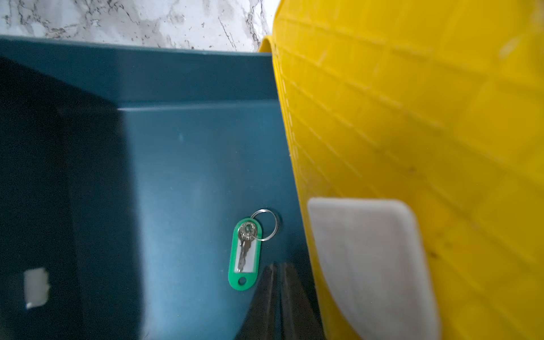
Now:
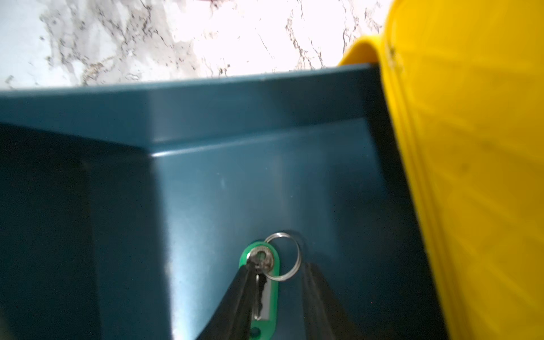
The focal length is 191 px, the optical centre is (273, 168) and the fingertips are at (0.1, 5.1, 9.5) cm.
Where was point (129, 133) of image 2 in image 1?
[103, 86]
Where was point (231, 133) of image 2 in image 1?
[189, 99]
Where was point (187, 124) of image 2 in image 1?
[152, 86]
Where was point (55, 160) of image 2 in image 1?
[36, 104]
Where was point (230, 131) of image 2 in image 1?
[187, 97]
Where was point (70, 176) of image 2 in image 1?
[47, 120]
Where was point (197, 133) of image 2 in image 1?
[161, 95]
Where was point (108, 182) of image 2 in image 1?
[81, 129]
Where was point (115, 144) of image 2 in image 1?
[91, 95]
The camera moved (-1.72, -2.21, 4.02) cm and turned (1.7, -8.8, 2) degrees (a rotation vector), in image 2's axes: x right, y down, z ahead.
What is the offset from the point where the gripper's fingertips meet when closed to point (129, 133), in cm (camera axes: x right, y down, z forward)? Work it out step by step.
In image 1: (103, 86)
Lens distortion: small, but non-square pixels can throw off triangulation
Estimated depth ≈ 7.8 cm
Right of the camera = (x − centre x) × depth / focal length = (129 − 273) × 7.8 / 191 = -5.9 cm
Down from the camera = (y − centre y) × depth / focal length = (133 − 168) × 7.8 / 191 = -1.4 cm
From the fingertips = (right, down, depth) − fingertips = (-5.9, -1.4, 7.8) − (0.1, 5.1, 9.5) = (-6.0, -6.5, -1.7) cm
Would the fingertips close on that exact spot? no
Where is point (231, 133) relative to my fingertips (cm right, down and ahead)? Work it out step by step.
In image 1: (189, 99)
Lens distortion: small, but non-square pixels can throw off triangulation
Estimated depth ≈ 10.4 cm
Right of the camera = (x − centre x) × depth / focal length = (231 − 273) × 10.4 / 191 = -2.3 cm
Down from the camera = (y − centre y) × depth / focal length = (133 − 168) × 10.4 / 191 = -1.9 cm
From the fingertips = (right, down, depth) − fingertips = (-2.3, -1.9, 10.4) − (0.1, 5.1, 9.5) = (-2.4, -7.0, 0.9) cm
Would the fingertips close on that exact spot? no
